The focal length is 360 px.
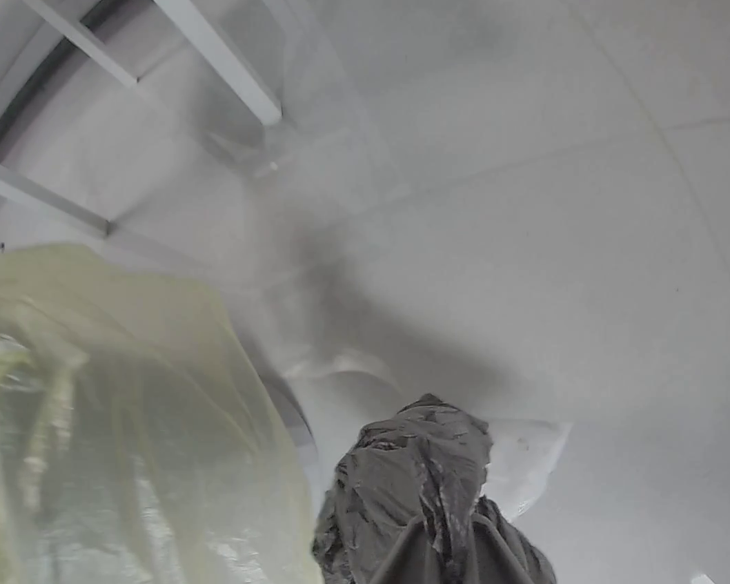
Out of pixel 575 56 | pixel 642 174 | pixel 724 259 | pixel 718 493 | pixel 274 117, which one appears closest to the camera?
pixel 718 493

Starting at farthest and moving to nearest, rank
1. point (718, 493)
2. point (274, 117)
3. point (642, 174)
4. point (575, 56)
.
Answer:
point (274, 117) > point (575, 56) > point (642, 174) > point (718, 493)

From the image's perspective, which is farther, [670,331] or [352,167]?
[352,167]

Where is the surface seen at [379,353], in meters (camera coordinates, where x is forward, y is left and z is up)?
(0.292, -0.011, -0.050)

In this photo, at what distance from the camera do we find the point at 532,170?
0.925ft

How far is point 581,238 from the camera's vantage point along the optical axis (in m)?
0.250

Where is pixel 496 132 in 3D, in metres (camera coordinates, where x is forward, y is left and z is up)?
(0.306, -0.116, 0.152)

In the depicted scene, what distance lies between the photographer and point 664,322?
20.8 centimetres

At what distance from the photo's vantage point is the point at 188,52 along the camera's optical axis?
599 mm

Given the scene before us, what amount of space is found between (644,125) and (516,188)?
14.4 cm

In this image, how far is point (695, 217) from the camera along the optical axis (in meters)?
0.215

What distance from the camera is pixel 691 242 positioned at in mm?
212

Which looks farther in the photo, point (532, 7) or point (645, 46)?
point (532, 7)

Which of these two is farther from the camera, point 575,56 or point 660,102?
point 575,56

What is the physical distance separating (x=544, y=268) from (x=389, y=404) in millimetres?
165

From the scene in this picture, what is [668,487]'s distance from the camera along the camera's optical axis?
0.175m

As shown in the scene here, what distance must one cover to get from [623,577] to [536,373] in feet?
0.586

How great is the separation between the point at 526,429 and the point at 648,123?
0.300m

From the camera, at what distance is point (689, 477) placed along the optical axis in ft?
0.557

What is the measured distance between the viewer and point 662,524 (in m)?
0.169

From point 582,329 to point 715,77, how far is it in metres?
0.327

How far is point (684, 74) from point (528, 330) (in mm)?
328

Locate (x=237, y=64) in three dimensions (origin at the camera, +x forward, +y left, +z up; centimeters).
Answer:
(34.2, 13.9, 23.4)
